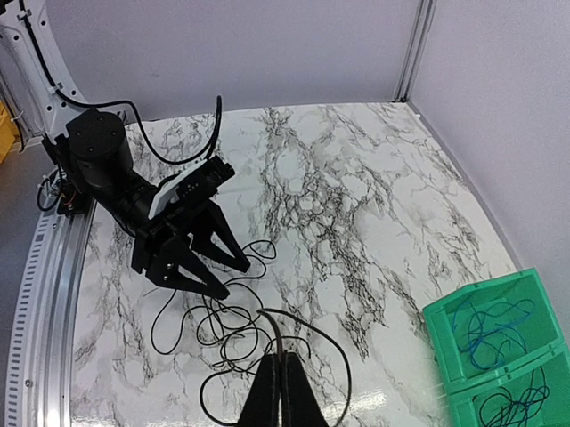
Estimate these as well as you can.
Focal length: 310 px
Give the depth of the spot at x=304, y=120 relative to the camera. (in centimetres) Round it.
64 cm

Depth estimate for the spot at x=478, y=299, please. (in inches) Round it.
14 in

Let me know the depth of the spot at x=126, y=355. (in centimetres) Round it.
33 cm

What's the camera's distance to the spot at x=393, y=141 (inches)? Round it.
24 in

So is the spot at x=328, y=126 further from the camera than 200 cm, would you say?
no

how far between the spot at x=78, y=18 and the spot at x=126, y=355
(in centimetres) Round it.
64 cm

